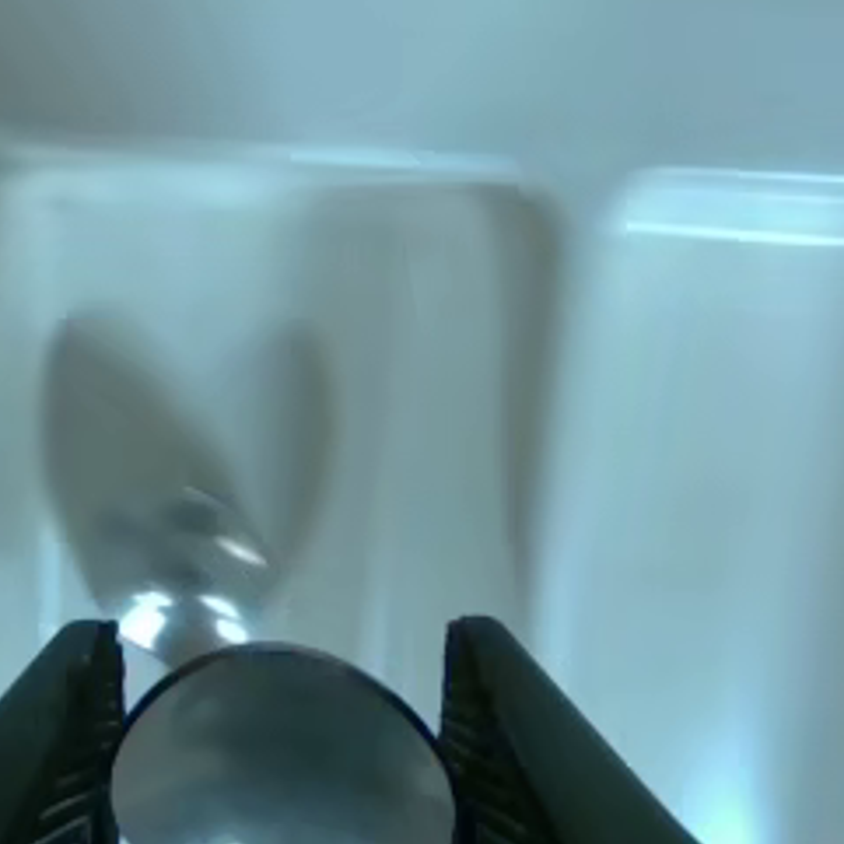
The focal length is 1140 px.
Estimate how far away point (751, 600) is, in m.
0.177
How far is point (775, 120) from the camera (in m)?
0.119
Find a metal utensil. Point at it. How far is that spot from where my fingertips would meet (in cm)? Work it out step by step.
Where the fingertips would meet: pixel (286, 681), depth ≈ 9.5 cm
Metal utensil: pixel (278, 772), depth ≈ 8.5 cm
Ahead = object depth − fingertip depth = 8.5 − 9.5 = -1.0 cm
Right of the fingertips ≈ 0.0 cm
Down from the fingertips ≈ 0.3 cm
Distance = √(ahead² + right² + down²) = √((-1.0)² + 0.0² + 0.3²) = 1.0 cm
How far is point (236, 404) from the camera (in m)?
0.174
